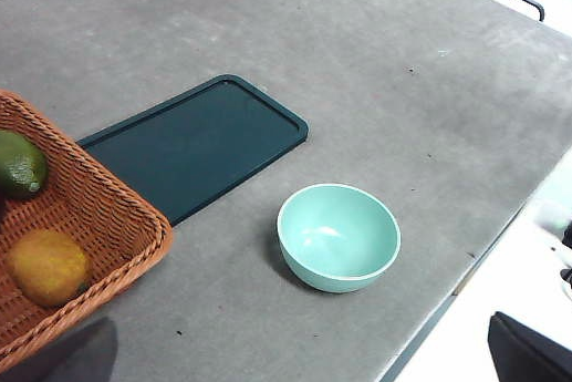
Someone directly in front of the camera, looking back at it, wants to face the wicker basket at x=120, y=224. Should they turn left or right?
Right
Pulling the green fruit at x=10, y=161 toward the side edge of the photo it's closest to: left or right?
Left
